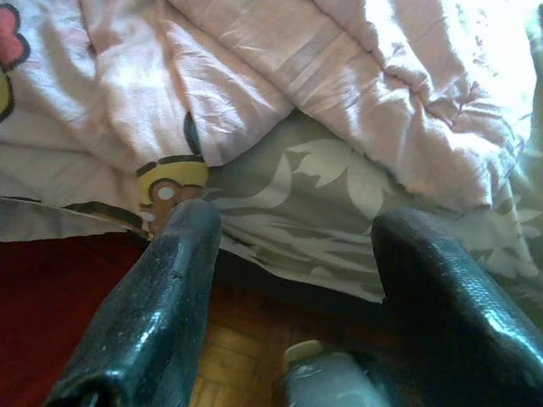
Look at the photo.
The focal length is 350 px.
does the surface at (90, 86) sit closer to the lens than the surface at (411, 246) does no
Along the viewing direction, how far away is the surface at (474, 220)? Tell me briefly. Estimated at 230 mm.
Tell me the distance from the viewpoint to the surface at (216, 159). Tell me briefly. Depth: 213 mm.
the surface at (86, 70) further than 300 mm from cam no
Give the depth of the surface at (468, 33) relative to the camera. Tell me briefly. Roughly 208 mm from the viewpoint.
